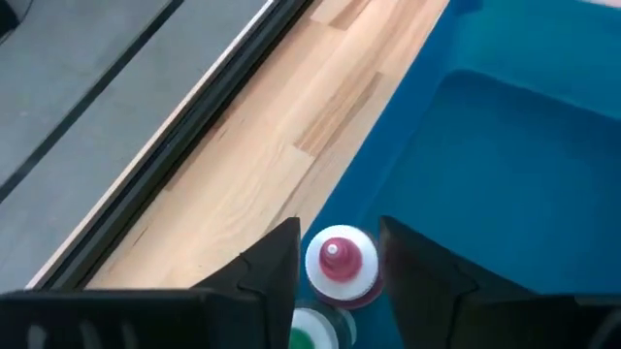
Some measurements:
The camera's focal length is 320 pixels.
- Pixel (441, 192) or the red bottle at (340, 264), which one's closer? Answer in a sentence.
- From the camera's viewpoint, the closer of the red bottle at (340, 264) and pixel (441, 192) is the red bottle at (340, 264).
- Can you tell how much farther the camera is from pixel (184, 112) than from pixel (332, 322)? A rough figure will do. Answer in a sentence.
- Compared with pixel (332, 322), pixel (184, 112) is farther from the lens by 13 cm.
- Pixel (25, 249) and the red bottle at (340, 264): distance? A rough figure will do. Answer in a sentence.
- The distance from pixel (25, 249) to the red bottle at (340, 264) is 173 cm.
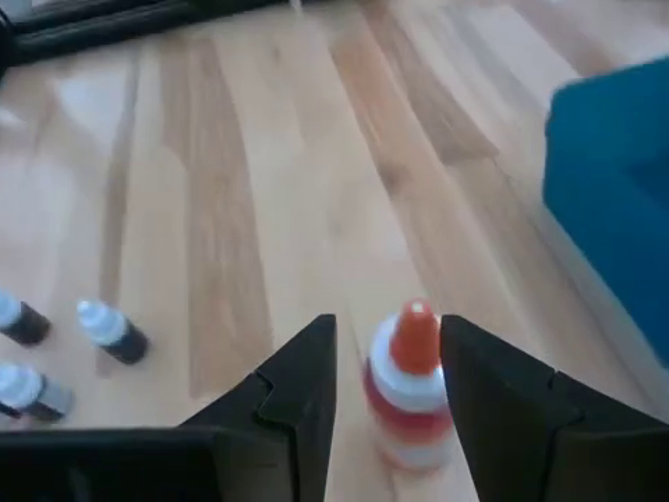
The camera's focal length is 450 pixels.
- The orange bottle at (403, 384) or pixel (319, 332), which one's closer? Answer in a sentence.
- From the camera's viewpoint, the closer of pixel (319, 332) and the orange bottle at (403, 384) is pixel (319, 332).
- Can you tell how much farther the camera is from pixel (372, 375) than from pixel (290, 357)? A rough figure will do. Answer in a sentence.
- Compared with pixel (290, 357), pixel (372, 375) is farther from the lens by 5 cm.
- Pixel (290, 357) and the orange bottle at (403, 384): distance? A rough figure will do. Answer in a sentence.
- The distance from pixel (290, 357) to the orange bottle at (403, 384) is 5 cm.
